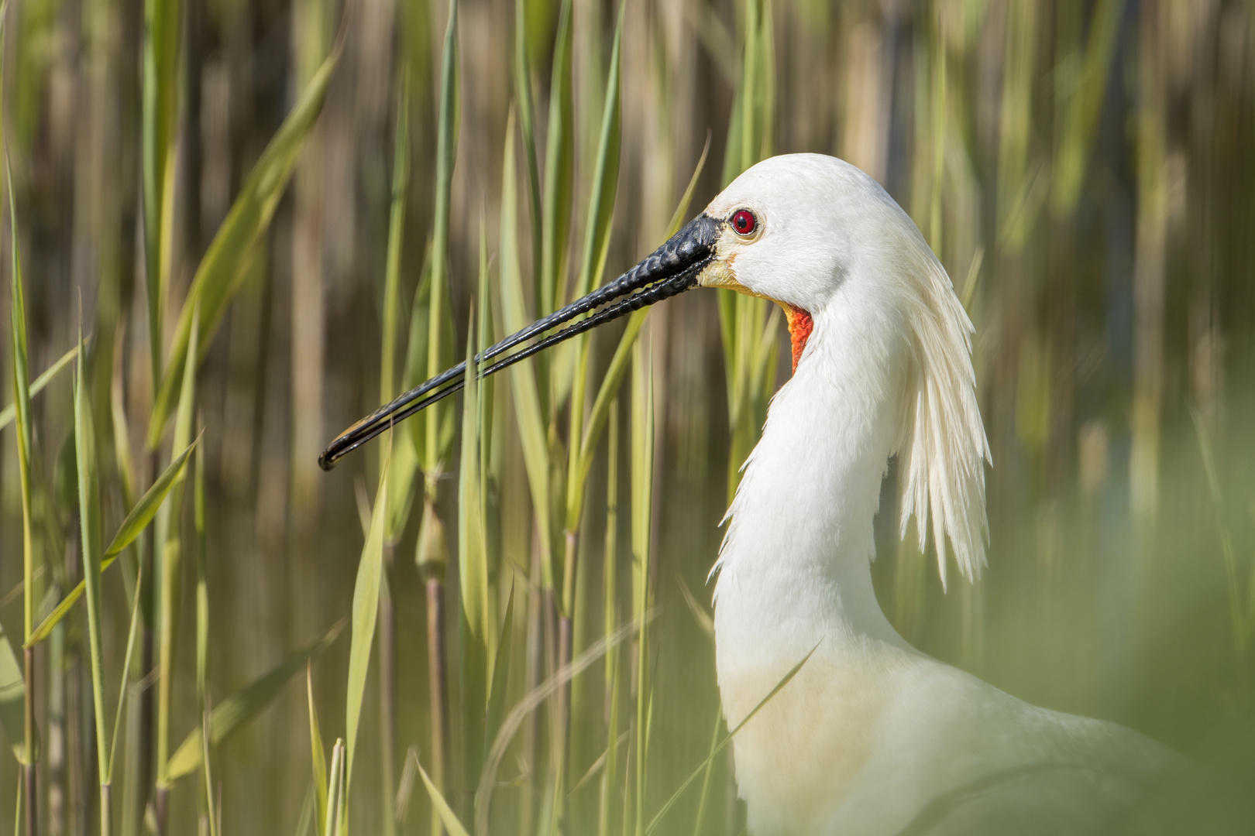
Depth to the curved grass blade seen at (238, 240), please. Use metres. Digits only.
0.71
